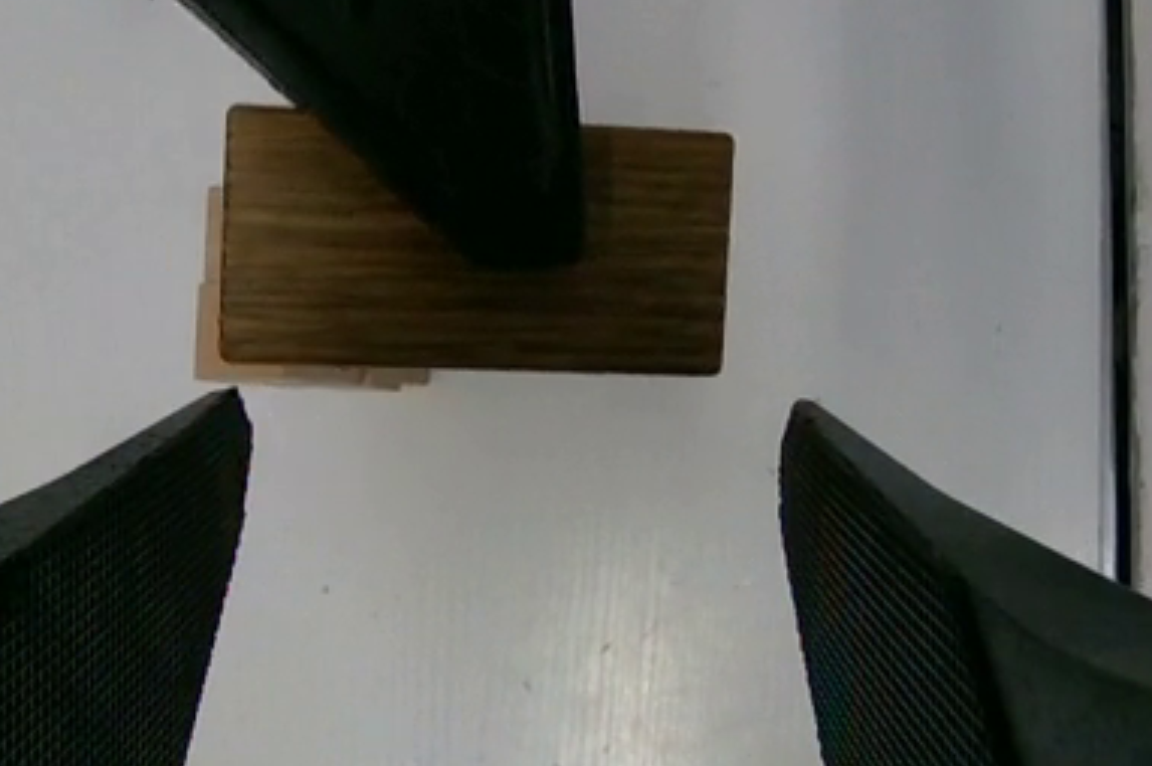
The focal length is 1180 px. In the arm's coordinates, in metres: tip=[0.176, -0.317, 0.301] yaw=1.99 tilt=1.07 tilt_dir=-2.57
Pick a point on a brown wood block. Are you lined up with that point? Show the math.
Brown wood block: at (634, 254)
Where the gripper would land if lowered vertically: (754, 459)
Gap right in the image ≈ 0.018 m, after correcting for the viewing angle (in raw pixels, the point is left of the landing spot)
Gap up in the image ≈ 0.019 m
Image right, in the arm's axes = (cos(yaw), sin(yaw)) = (cos(1.99), sin(1.99)) = (-0.407, 0.913)
Image up, in the arm's axes = (-sin(yaw), cos(yaw)) = (-0.913, -0.407)
Move = gap right × image right + gap up × image up = 0.018 × (-0.407, 0.913) + 0.019 × (-0.913, -0.407) = (-0.025, 0.009) m
New position = tip + move = (0.176, -0.317) + (-0.025, 0.009) = (0.151, -0.308) m
Distance to move = √((-0.025)² + 0.009²) = 0.027 m
Lined up (within 0.02 m)? 0.027 ≥ 0.02, so no
